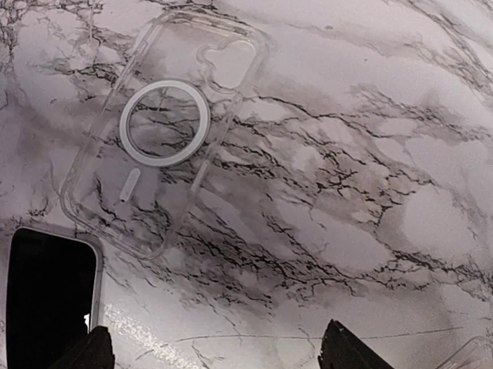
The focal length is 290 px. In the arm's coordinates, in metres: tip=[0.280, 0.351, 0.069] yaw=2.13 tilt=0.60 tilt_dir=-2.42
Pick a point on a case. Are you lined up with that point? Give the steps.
Case: pixel (209, 52)
Spot straight below the gripper: (228, 306)
Error right in the image: about -0.010 m
Error up in the image: about 0.154 m
Image right, in the arm's axes = (cos(yaw), sin(yaw)) = (cos(2.13), sin(2.13)) = (-0.531, 0.848)
Image up, in the arm's axes = (-sin(yaw), cos(yaw)) = (-0.848, -0.531)
Move = error right * image right + error up * image up = -0.010 * (-0.531, 0.848) + 0.154 * (-0.848, -0.531) = (-0.125, -0.090) m
New position = tip + move = (0.280, 0.351) + (-0.125, -0.090) = (0.155, 0.261) m
Length of the move = sqrt((-0.125)^2 + (-0.090)^2) = 0.154 m
Lined up (within 0.02 m)? 0.154 >= 0.02, so no
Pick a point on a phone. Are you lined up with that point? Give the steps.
Phone: pixel (55, 269)
Spot straight below the gripper: (228, 306)
Error right in the image: about -0.104 m
Error up in the image: about 0.017 m
Image right, in the arm's axes = (cos(yaw), sin(yaw)) = (cos(2.13), sin(2.13)) = (-0.531, 0.848)
Image up, in the arm's axes = (-sin(yaw), cos(yaw)) = (-0.848, -0.531)
Move = error right * image right + error up * image up = -0.104 * (-0.531, 0.848) + 0.017 * (-0.848, -0.531) = (0.041, -0.097) m
New position = tip + move = (0.280, 0.351) + (0.041, -0.097) = (0.321, 0.254) m
Length of the move = sqrt(0.041^2 + (-0.097)^2) = 0.105 m
Lined up (within 0.02 m)? 0.105 >= 0.02, so no
